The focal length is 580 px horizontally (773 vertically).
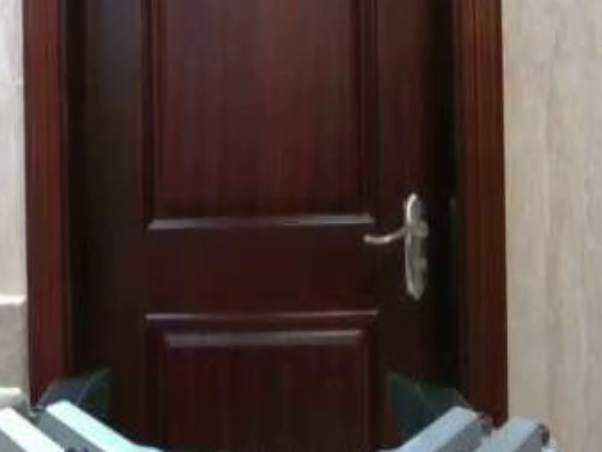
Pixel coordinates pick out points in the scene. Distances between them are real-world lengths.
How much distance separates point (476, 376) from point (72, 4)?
0.851m

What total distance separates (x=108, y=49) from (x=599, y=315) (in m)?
0.935

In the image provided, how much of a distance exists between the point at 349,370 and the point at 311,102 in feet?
1.257

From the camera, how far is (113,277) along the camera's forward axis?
42.21 inches

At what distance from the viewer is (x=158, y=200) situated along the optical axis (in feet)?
3.540

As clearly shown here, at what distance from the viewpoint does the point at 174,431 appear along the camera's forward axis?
109.5 centimetres

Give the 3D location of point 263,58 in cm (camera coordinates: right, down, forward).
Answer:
(-7.5, -23.9, 108.6)

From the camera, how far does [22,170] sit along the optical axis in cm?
96.4

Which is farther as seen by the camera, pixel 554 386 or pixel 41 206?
pixel 554 386

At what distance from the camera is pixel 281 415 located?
3.643ft

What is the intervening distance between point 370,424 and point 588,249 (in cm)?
43.6

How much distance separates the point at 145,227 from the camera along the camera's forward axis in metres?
1.076

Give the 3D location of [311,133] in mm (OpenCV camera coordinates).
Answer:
(15, -133, 1098)

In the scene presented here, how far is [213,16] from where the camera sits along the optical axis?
1076mm

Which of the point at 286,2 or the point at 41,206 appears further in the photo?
the point at 286,2

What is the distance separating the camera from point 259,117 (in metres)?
1.089

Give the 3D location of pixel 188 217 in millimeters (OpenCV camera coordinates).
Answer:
(-218, -14, 1084)

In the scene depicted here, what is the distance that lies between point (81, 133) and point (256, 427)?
1.742 ft

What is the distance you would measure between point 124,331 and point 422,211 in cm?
58.4

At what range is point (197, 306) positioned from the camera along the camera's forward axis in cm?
108.9
